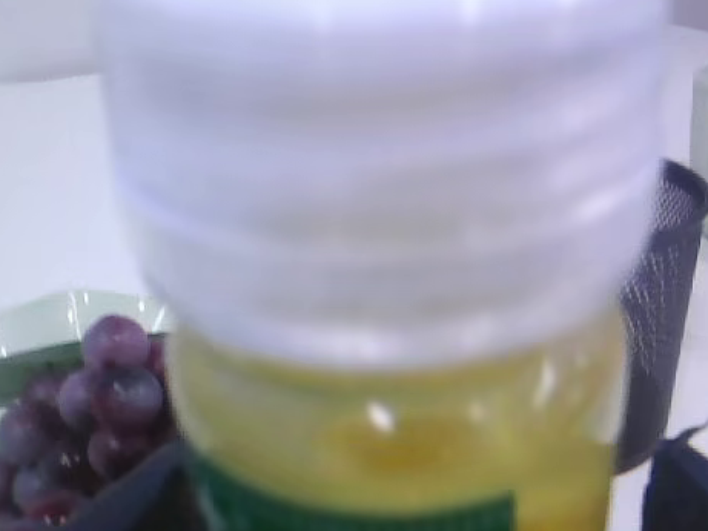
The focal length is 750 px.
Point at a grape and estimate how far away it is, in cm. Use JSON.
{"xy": [114, 341], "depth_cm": 22.0}
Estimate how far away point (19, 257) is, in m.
0.465
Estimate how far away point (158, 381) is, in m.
0.221
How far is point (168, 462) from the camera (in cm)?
10.8
